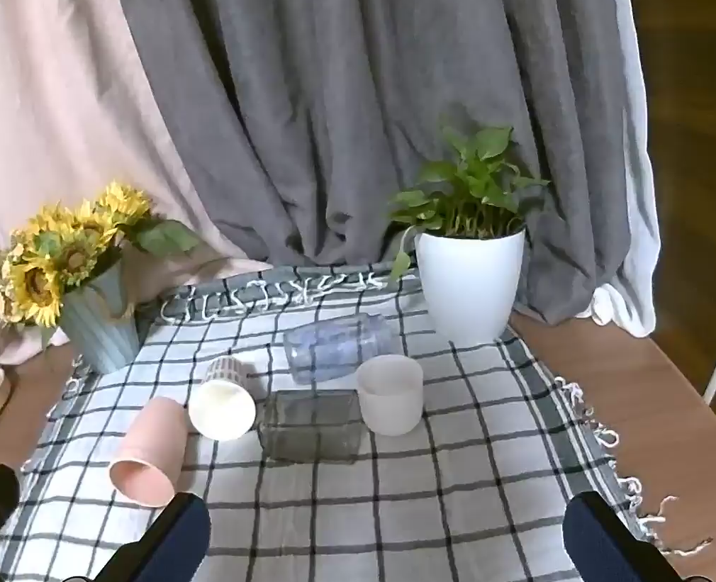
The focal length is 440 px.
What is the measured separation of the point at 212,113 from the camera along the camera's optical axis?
56.9cm

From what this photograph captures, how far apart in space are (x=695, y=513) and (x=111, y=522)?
60.3 cm

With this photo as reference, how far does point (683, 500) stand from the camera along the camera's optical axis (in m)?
0.30

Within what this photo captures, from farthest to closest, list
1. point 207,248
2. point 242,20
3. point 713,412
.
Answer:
point 207,248
point 242,20
point 713,412

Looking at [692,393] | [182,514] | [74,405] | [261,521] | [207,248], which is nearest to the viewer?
[182,514]

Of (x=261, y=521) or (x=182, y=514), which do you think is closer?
(x=182, y=514)

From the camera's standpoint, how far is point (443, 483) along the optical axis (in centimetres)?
37.5

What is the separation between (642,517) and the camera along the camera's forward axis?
291 millimetres

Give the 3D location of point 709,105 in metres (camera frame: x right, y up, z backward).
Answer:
(0.394, 0.242, -0.351)

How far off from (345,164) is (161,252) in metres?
0.30

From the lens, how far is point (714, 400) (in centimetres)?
39.1

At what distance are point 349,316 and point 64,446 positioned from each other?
46.3cm

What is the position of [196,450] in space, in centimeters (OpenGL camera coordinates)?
(-18.6, -17.3, -44.7)

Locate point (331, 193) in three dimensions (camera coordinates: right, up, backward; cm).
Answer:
(-4.0, 14.5, -63.8)

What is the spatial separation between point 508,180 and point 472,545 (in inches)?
17.20

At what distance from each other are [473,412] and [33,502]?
21.90 inches

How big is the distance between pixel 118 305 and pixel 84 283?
7.8 cm

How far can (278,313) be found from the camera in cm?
70.0

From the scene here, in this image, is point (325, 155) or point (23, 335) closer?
point (325, 155)

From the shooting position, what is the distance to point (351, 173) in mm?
602

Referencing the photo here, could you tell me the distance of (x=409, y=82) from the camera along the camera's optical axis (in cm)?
59.0

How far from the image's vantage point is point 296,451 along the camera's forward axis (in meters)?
0.43

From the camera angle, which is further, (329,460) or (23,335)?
(23,335)
